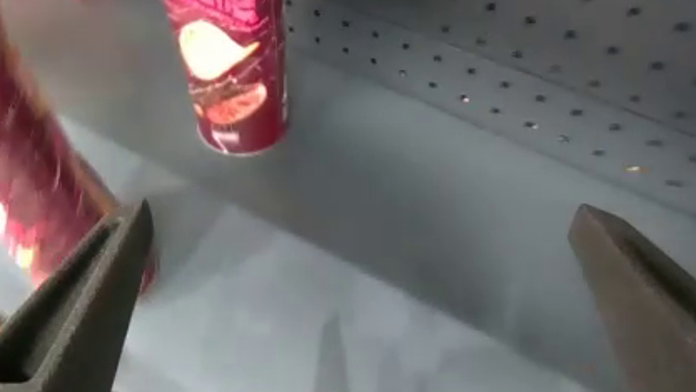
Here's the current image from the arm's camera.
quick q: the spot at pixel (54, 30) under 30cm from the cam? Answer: No.
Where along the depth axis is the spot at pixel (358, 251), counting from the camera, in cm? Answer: The camera is 36.3cm from the spot at pixel (358, 251).
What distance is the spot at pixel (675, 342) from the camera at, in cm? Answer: The depth is 8.8cm.
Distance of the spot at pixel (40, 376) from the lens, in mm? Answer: The camera is 73mm from the spot at pixel (40, 376).
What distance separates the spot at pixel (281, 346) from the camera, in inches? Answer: That's 12.7in.
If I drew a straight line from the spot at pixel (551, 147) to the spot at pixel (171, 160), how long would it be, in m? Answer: It comes to 0.280m.
